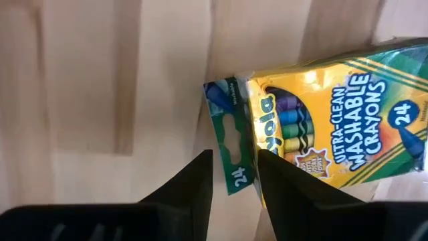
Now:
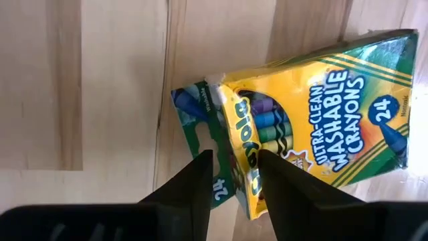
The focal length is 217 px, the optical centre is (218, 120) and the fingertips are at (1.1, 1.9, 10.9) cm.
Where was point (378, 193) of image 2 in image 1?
[399, 192]
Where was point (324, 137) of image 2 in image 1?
[344, 137]
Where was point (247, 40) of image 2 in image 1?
[281, 41]
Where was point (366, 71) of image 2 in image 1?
[387, 76]
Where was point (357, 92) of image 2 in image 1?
[378, 96]
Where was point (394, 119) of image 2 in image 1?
[414, 123]
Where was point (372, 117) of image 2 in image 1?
[391, 120]
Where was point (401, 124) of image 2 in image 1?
[420, 128]
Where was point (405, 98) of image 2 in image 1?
[426, 103]
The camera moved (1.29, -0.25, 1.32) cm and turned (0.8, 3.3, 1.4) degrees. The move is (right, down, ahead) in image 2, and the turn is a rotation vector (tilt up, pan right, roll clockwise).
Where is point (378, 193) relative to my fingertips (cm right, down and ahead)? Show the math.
In image 1: (399, 192)
Lens distortion: small
Without the rotation = (399, 192) rotated by (-0.8, -3.3, -1.4) degrees = (381, 188)
Shift in y = 188 - 193 = -5 px, too small to triangulate
Estimated depth ≈ 16.1 cm
Right of the camera ≈ 12.1 cm
Down from the camera ≈ 5.5 cm
Offset = (right, down, depth) - fingertips = (12.1, 5.5, 16.1) - (1.1, 1.9, 10.9) = (11.0, 3.6, 5.2) cm
Between the fingers? no
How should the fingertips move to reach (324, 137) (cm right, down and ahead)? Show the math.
In image 1: (344, 137)
Lens distortion: small
Without the rotation = (344, 137) rotated by (-0.8, -3.3, -1.4) degrees = (328, 137)
Shift in x = 328 - 324 = 4 px, too small to triangulate
Estimated depth ≈ 10.9 cm
Right of the camera = (x - centre x) · depth / focal length = (324 - 218) · 10.9 / 217 = 5.3 cm
Down from the camera = (y - centre y) · depth / focal length = (137 - 120) · 10.9 / 217 = 0.9 cm
Offset = (right, down, depth) - fingertips = (5.3, 0.9, 10.9) - (1.1, 1.9, 10.9) = (4.2, -1.0, 0.0) cm
Between the fingers? maybe
